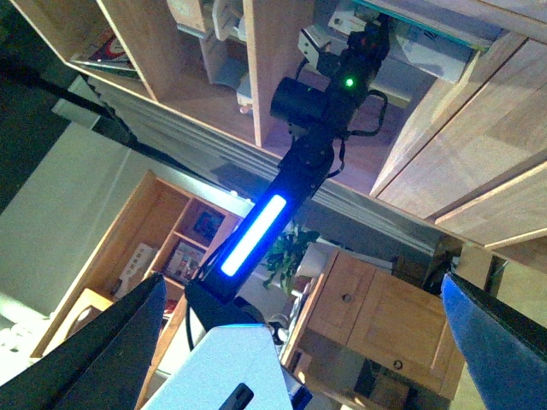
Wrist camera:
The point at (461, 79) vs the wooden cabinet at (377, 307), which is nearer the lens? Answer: Between the point at (461, 79) and the wooden cabinet at (377, 307), the one more in the foreground is the point at (461, 79).
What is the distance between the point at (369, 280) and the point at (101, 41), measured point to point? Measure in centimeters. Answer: The straight-line distance between the point at (369, 280) and the point at (101, 41) is 142.4 cm.
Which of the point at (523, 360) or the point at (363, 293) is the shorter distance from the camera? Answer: Of the point at (523, 360) and the point at (363, 293), the lower depth value goes to the point at (523, 360).
